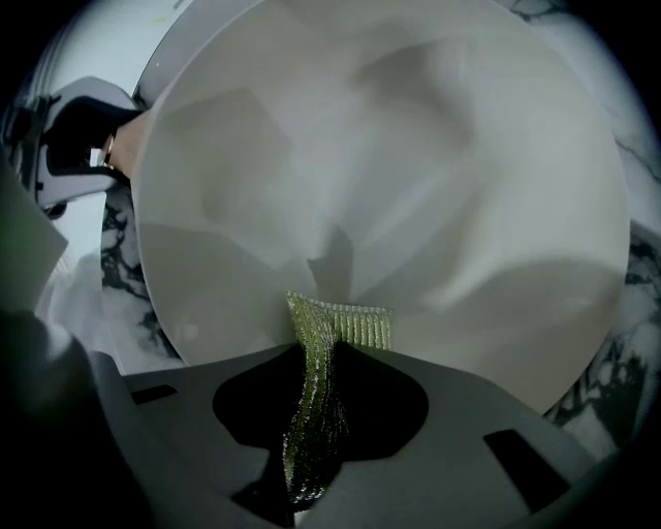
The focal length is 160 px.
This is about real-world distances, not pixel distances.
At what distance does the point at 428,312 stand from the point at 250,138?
19.6 cm

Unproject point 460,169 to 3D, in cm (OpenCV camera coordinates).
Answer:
(10.0, -7.3, 8.8)

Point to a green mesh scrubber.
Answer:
(328, 336)

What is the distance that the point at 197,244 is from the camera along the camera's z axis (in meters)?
0.11

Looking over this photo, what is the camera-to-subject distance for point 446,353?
0.09 meters

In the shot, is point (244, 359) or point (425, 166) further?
point (425, 166)

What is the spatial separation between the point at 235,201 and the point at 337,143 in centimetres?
9.5

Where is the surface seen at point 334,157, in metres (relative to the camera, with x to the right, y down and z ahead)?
(0.004, -0.089, 0.114)

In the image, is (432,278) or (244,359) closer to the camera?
(244,359)

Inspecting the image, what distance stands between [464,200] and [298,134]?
137 mm

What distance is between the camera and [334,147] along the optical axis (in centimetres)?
11.0

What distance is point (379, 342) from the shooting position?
112mm

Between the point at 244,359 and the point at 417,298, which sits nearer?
the point at 244,359

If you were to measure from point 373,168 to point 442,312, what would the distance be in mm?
129

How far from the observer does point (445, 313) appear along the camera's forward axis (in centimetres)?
10.5

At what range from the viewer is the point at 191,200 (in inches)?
4.00

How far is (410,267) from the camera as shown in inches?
4.60

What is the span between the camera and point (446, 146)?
8.7 centimetres
